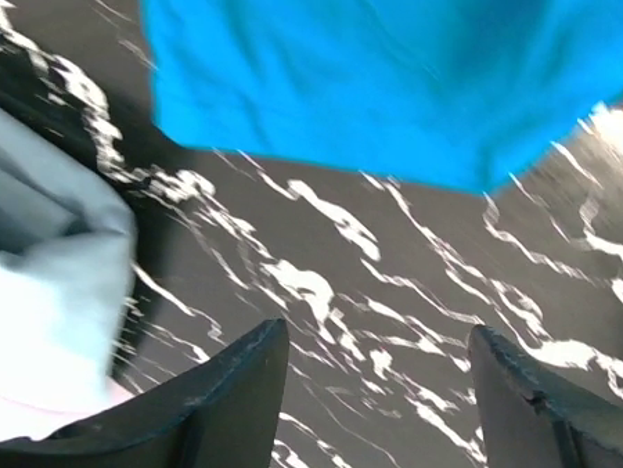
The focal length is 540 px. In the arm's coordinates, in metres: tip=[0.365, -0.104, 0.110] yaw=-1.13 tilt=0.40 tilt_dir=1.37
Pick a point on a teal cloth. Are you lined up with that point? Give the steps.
Teal cloth: pixel (431, 56)
Going straight down, the gripper lands at: (458, 182)
Offset right in the picture ≈ -0.013 m
Offset up in the picture ≈ 0.050 m
Picture right, in the arm's axes = (cos(yaw), sin(yaw)) = (cos(-1.13), sin(-1.13)) = (0.427, -0.904)
Picture up, in the arm's axes = (-sin(yaw), cos(yaw)) = (0.904, 0.427)
Move = offset right × picture right + offset up × picture up = -0.013 × (0.427, -0.904) + 0.050 × (0.904, 0.427) = (0.040, 0.033) m
Target = tip + move = (0.365, -0.104) + (0.040, 0.033) = (0.405, -0.071) m
Length of the move = √(0.040² + 0.033²) = 0.052 m
Lined up (within 0.02 m)? 0.052 ≥ 0.02, so no
